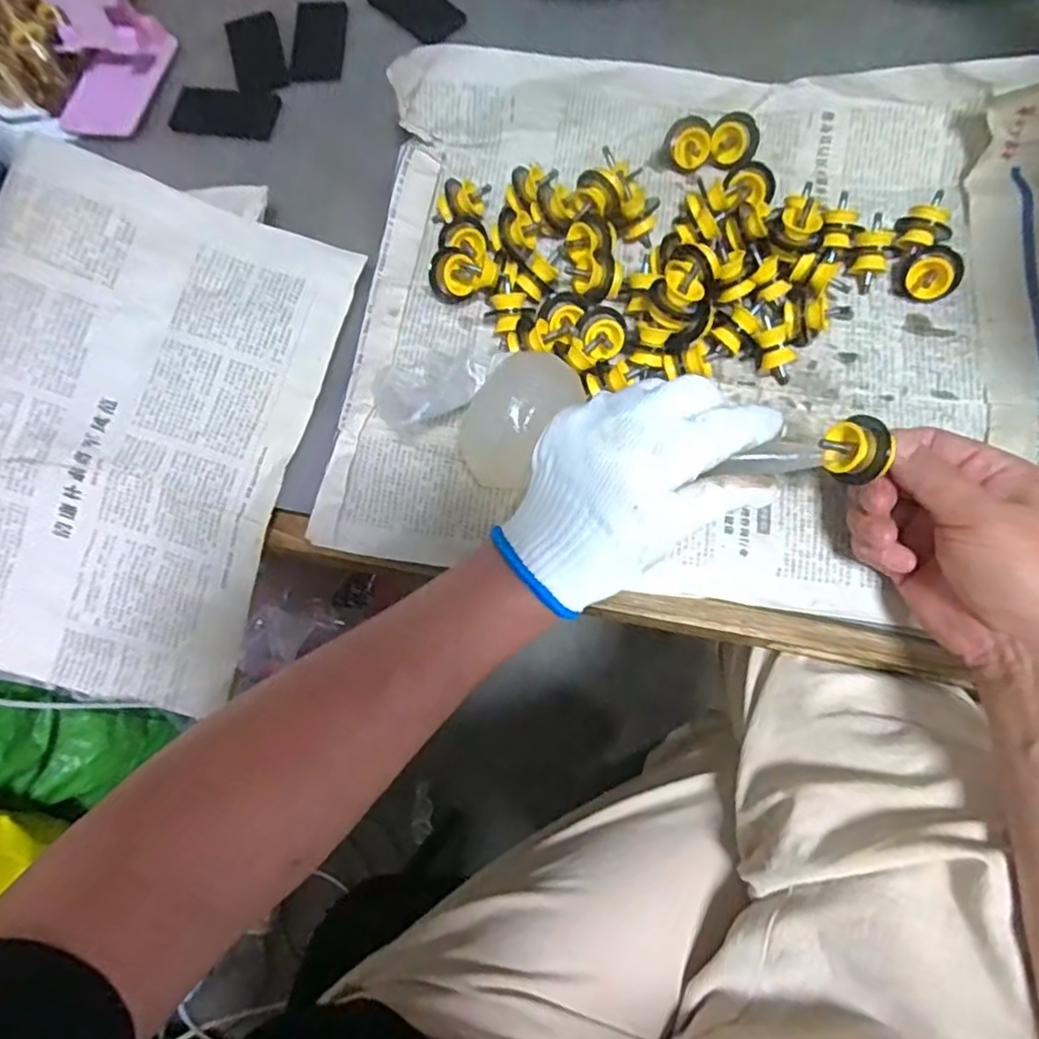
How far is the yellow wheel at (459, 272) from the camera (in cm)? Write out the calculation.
Opposite edges: (455, 248), (455, 303)
True size ~ 3.7 cm
Apparent size = 303 - 248 = 55 px
Focal length ~ 640 px
Distance = focal length * true size / apparent size = 640 * 3.7 / 55 = 43.1 cm
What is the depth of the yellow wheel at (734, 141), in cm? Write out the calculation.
Opposite edges: (732, 112), (732, 168)
True size ~ 3.9 cm
Apparent size = 168 - 112 = 56 px
Distance = focal length * true size / apparent size = 640 * 3.9 / 56 = 44.6 cm
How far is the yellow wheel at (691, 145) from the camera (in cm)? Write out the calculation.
Opposite edges: (688, 116), (688, 174)
True size ~ 4.1 cm
Apparent size = 174 - 116 = 58 px
Distance = focal length * true size / apparent size = 640 * 4.1 / 58 = 45.2 cm
